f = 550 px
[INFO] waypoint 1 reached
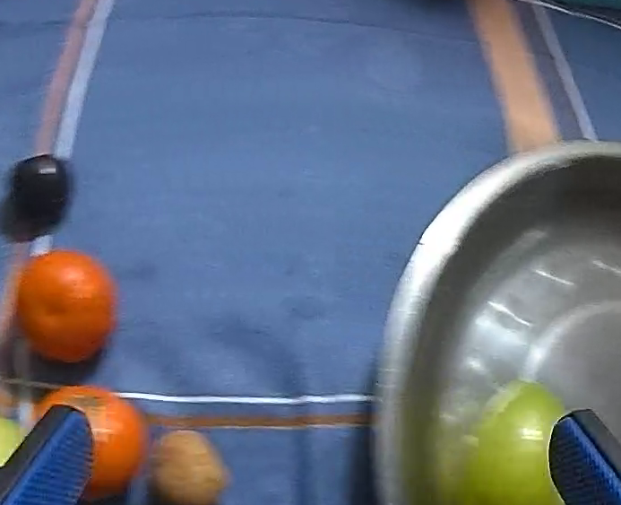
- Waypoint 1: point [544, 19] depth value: 279 millimetres.
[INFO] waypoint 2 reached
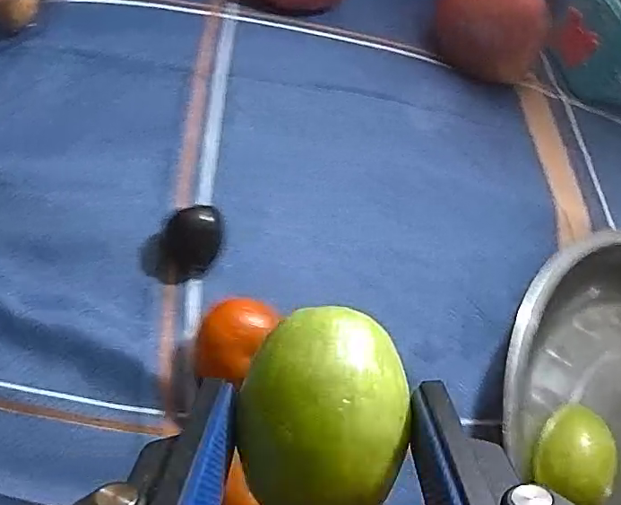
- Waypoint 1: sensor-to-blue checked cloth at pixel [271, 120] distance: 225 millimetres.
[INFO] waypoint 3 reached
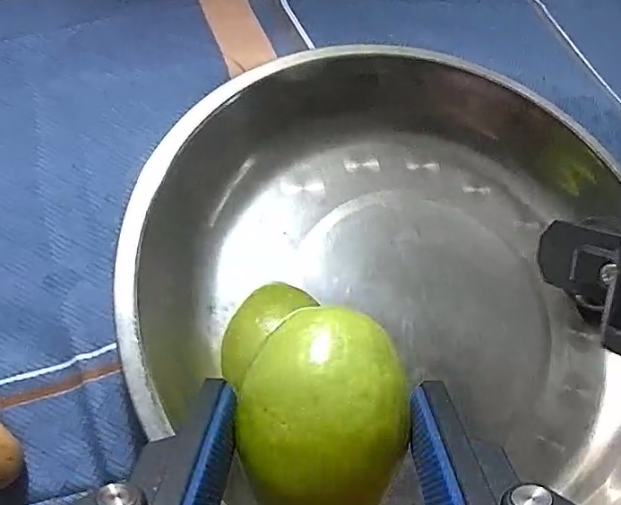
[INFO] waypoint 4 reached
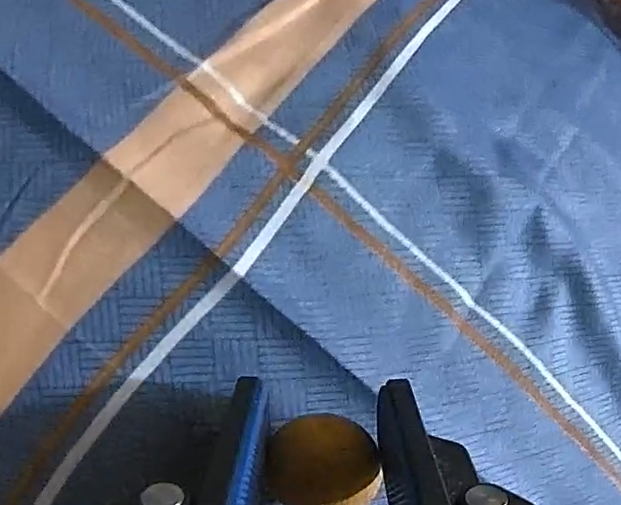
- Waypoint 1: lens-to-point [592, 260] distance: 219 millimetres.
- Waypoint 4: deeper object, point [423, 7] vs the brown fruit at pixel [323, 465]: Point [423, 7].
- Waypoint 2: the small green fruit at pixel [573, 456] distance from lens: 203 millimetres.
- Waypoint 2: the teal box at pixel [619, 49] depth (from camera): 324 millimetres.
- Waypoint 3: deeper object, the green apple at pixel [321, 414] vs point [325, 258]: Point [325, 258].
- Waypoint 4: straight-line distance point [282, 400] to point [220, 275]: 35 millimetres.
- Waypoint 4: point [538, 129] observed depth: 190 millimetres.
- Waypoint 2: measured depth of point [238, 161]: 256 millimetres.
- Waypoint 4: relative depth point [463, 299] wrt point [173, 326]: 30 millimetres.
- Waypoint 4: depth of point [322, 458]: 115 millimetres.
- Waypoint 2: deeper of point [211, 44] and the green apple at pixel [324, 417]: Point [211, 44].
